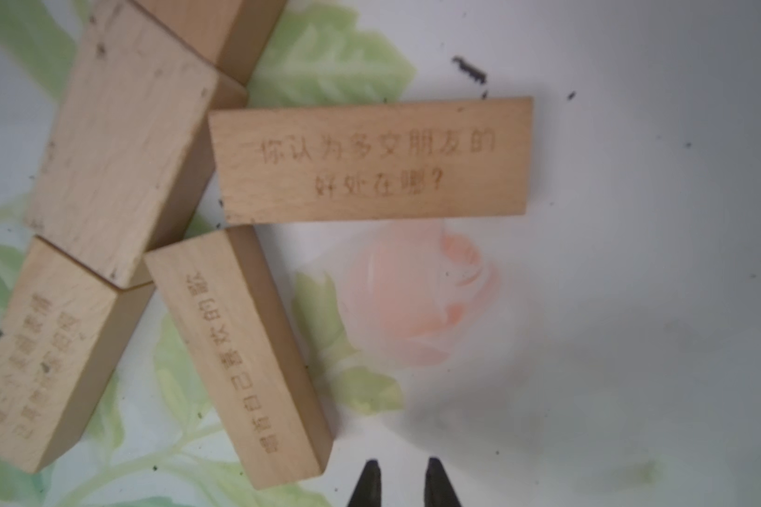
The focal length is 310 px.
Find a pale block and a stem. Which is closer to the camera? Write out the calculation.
Pale block: pixel (212, 278), depth ≈ 8.8 cm
Stem: pixel (144, 462), depth ≈ 12.4 cm
Depths: 8.8 < 12.4
Closer: pale block
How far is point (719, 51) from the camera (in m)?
0.081
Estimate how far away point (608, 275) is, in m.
0.097
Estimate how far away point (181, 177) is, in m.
0.083
